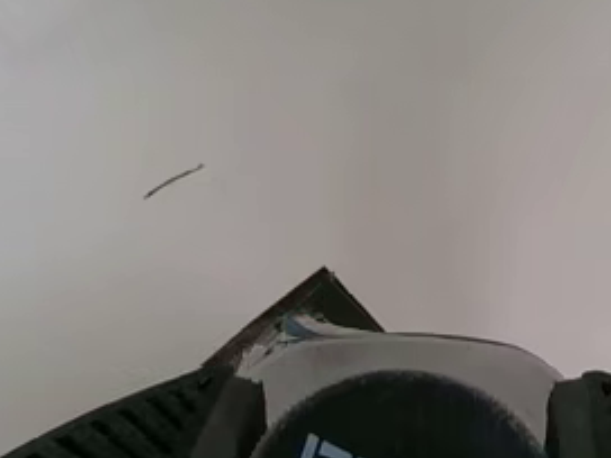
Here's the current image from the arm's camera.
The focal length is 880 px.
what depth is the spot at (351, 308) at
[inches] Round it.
roughly 12 inches
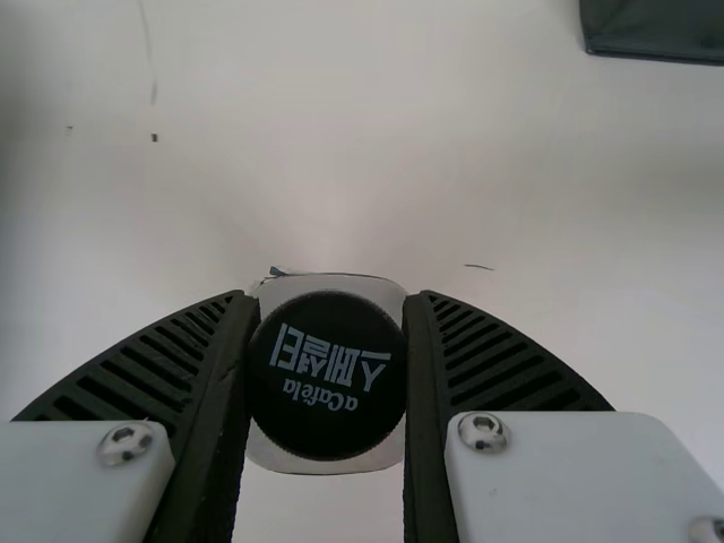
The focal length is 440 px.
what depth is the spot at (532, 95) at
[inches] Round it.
roughly 15 inches
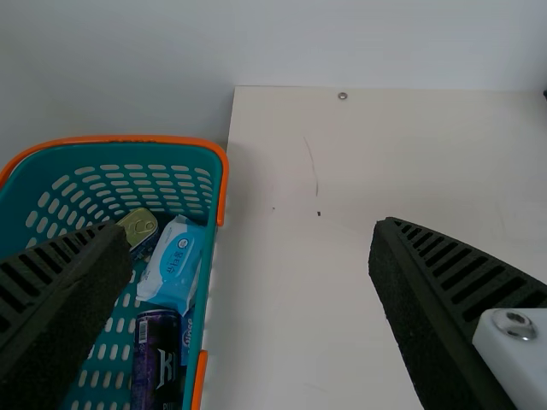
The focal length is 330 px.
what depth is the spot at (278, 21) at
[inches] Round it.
roughly 17 inches
